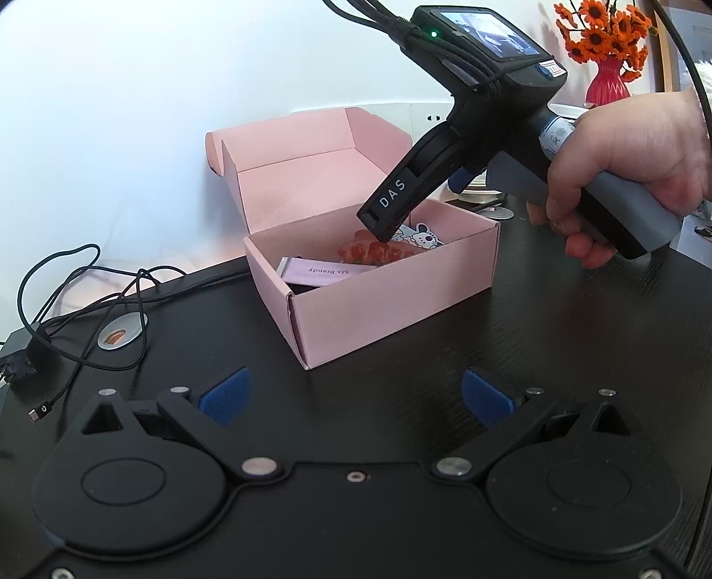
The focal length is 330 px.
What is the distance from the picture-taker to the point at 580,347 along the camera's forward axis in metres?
0.192

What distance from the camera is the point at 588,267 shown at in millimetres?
163

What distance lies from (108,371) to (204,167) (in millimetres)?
243

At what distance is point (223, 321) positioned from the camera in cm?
26.4

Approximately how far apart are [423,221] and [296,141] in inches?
6.87

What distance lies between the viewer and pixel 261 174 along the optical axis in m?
0.327

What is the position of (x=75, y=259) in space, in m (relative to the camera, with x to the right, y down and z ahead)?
(-0.336, -0.036, 0.291)

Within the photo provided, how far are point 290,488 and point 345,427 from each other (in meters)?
0.119

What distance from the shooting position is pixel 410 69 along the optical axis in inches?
15.50

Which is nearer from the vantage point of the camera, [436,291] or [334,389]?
[334,389]

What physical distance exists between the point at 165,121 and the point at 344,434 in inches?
14.06

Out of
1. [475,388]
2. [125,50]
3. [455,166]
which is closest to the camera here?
[475,388]

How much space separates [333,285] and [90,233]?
12.66 inches

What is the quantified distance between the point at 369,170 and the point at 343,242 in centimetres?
9.7

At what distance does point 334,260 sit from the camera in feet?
1.013

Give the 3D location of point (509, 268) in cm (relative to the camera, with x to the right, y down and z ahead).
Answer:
(14.7, -2.0, 29.6)

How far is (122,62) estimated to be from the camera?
232 mm

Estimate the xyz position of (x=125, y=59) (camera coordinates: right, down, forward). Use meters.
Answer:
(-0.256, -0.256, 0.233)

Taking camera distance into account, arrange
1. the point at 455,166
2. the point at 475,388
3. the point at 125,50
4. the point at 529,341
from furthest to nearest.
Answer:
the point at 125,50 > the point at 529,341 > the point at 455,166 > the point at 475,388

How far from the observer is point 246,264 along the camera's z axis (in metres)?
0.353

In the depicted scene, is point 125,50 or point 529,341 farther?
point 125,50

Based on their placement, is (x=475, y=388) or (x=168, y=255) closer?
(x=475, y=388)

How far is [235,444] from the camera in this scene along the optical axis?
2.57 inches
